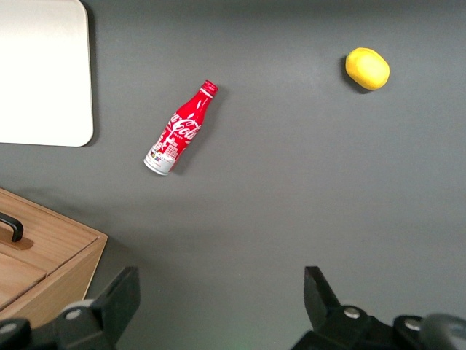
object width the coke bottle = 5cm
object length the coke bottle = 19cm
